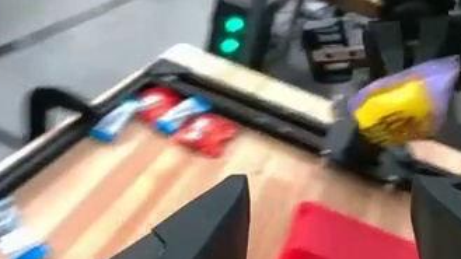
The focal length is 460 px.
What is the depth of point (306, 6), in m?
2.804
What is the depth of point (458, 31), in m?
0.311
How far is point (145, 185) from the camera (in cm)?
56.5
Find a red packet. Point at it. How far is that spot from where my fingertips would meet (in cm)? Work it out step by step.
Where the fingertips would meet: at (336, 199), depth: about 11.0 cm
Red packet: at (205, 135), depth: about 67.1 cm
Forward = object depth - fingertip depth = 67.1 - 11.0 = 56.1 cm
Right of the fingertips: about -14.1 cm
Down from the fingertips: about 0.3 cm
Total distance = sqrt(forward^2 + right^2 + down^2) = sqrt(56.1^2 + (-14.1)^2 + 0.3^2) = 57.8 cm
